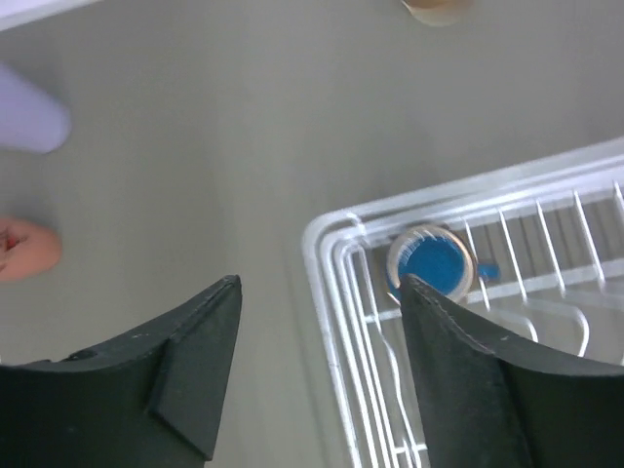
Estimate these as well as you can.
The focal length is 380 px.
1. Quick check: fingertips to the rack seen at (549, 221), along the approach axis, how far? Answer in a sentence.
The forward offset of the rack seen at (549, 221) from the gripper's fingertips along the gripper's pointing direction is 5.6 in.
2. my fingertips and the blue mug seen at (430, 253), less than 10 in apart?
yes
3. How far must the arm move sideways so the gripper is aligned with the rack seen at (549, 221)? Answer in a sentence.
The left-right offset of the rack seen at (549, 221) with respect to the end effector is 8.0 in to the right.
